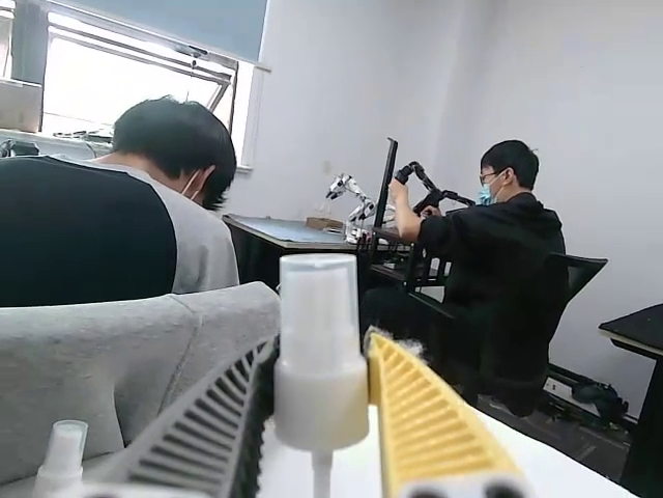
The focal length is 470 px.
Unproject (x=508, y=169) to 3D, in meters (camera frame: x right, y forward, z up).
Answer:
(0.598, 1.596, 0.273)

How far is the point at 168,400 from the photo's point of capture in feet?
1.404

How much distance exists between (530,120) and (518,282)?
130.7cm

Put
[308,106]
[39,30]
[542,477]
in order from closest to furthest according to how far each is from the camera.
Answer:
[542,477], [39,30], [308,106]

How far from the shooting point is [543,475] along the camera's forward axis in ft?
1.770

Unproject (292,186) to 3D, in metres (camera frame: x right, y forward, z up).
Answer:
(-0.231, 2.700, 0.369)

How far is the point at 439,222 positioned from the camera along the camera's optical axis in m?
1.535

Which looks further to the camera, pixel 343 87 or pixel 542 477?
pixel 343 87

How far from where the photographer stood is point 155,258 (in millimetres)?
590

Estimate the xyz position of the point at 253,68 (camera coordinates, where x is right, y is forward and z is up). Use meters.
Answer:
(-0.409, 2.423, 0.934)

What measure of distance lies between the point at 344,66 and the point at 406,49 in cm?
49.9

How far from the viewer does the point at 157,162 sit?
726 mm

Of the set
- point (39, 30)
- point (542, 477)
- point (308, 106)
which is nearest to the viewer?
point (542, 477)

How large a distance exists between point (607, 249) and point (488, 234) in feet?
3.545

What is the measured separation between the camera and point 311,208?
279.0 cm

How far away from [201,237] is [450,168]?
2.408 m

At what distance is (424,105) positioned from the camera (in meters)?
2.901

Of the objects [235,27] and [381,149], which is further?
[381,149]

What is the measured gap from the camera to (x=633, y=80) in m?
2.143

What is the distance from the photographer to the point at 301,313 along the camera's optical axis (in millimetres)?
106

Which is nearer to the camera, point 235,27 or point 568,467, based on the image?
point 568,467

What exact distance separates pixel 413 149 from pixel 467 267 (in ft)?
5.008

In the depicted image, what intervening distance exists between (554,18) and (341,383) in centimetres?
283.6
